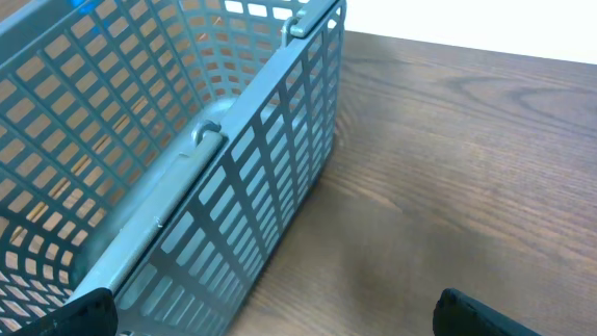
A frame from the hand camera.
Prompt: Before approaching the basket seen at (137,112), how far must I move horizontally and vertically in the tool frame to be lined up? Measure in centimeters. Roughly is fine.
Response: Move 18cm left and 4cm down.

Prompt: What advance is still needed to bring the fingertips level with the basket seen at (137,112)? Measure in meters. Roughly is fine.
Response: Estimated 0.38m.

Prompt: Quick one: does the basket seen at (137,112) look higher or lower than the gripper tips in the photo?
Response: The basket seen at (137,112) is higher in the photo.

